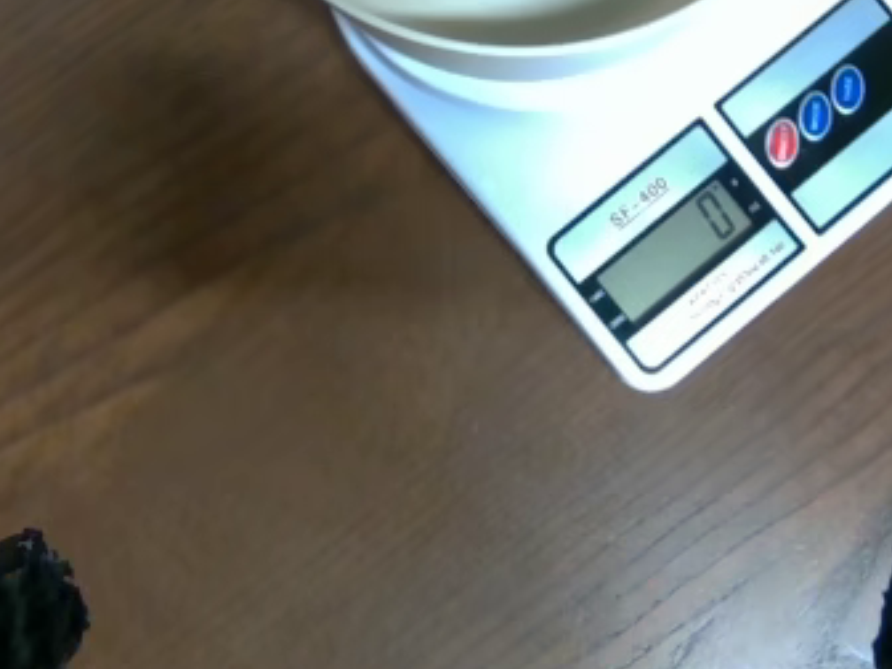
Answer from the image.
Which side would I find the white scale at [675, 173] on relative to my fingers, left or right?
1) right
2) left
1) right
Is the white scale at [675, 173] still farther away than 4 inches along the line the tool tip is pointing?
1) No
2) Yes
2) Yes
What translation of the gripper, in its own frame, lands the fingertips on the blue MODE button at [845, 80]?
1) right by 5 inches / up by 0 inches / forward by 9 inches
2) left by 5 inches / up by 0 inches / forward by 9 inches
1) right by 5 inches / up by 0 inches / forward by 9 inches
